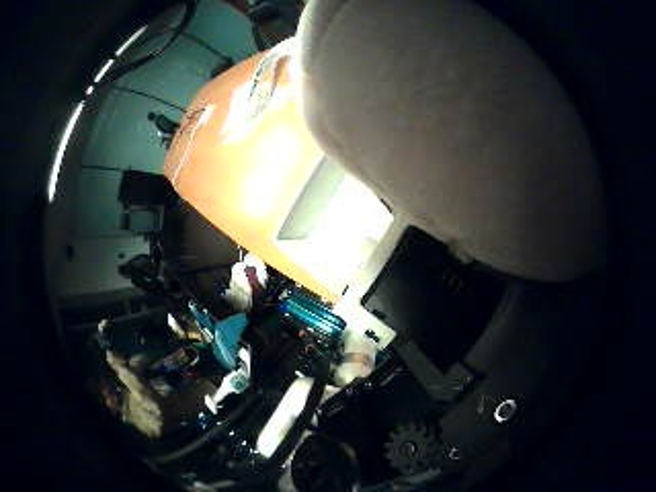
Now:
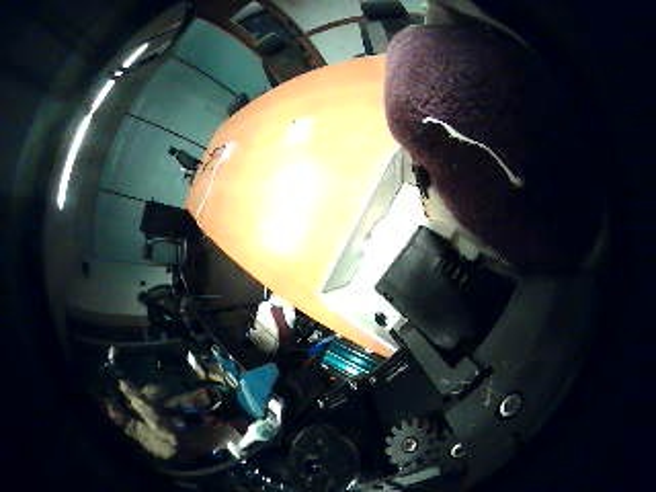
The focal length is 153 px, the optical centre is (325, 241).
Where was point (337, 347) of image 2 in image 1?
[299, 298]
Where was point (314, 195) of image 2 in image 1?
[283, 158]
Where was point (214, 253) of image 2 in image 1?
[189, 216]
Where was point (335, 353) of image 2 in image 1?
[296, 303]
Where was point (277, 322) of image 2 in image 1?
[250, 281]
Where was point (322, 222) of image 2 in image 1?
[288, 182]
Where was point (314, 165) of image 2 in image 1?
[286, 129]
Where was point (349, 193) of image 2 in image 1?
[314, 157]
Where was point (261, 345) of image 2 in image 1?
[236, 304]
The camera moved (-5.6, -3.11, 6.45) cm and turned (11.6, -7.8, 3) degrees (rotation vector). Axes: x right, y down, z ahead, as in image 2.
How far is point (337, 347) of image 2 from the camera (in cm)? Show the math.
In image 1: (299, 298)
Lens distortion: too large to triangulate
Depth by eye: about 44.8 cm
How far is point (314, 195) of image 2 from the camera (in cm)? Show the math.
In image 1: (283, 158)
Lens distortion: too large to triangulate
Depth by eye: about 52.8 cm
